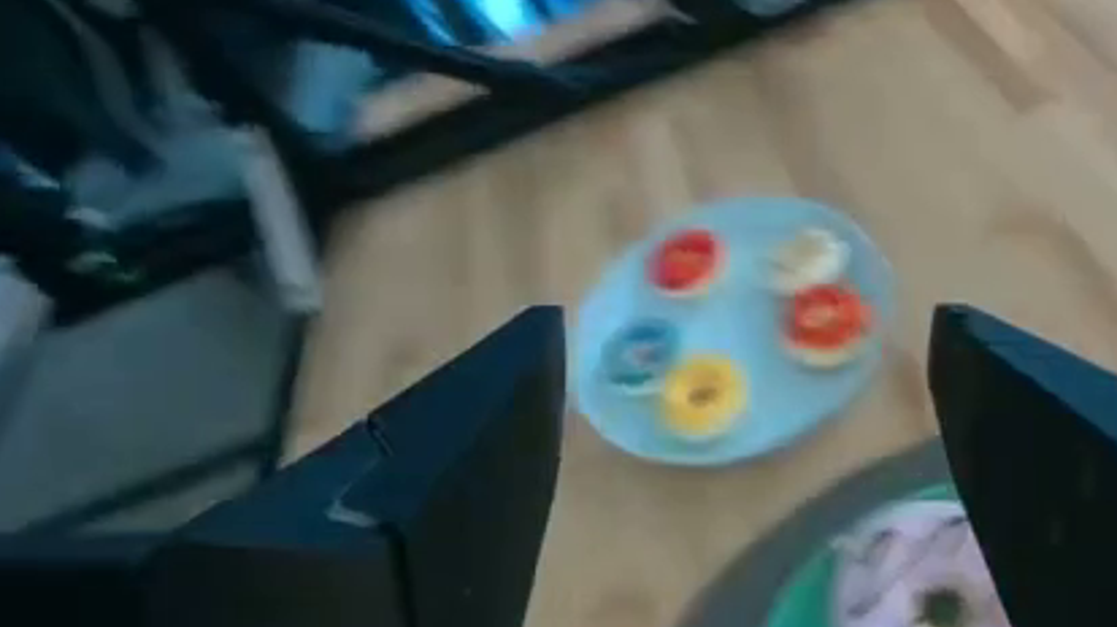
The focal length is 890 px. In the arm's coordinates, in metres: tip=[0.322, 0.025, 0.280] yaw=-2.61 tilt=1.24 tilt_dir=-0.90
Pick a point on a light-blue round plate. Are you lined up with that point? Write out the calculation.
Light-blue round plate: at (726, 320)
Spot straight below the gripper: below the picture
Offset right in the picture ≈ -0.102 m
Offset up in the picture ≈ 0.269 m
Picture right, in the arm's axes = (cos(yaw), sin(yaw)) = (cos(-2.61), sin(-2.61)) = (-0.862, -0.507)
Picture up, in the arm's axes = (-sin(yaw), cos(yaw)) = (0.507, -0.862)
Move = offset right × picture right + offset up × picture up = -0.102 × (-0.862, -0.507) + 0.269 × (0.507, -0.862) = (0.224, -0.180) m
Target = tip + move = (0.322, 0.025) + (0.224, -0.180) = (0.546, -0.155) m
Length of the move = √(0.224² + (-0.180)²) = 0.287 m
Lined up (within 0.02 m)? 0.287 ≥ 0.02, so no
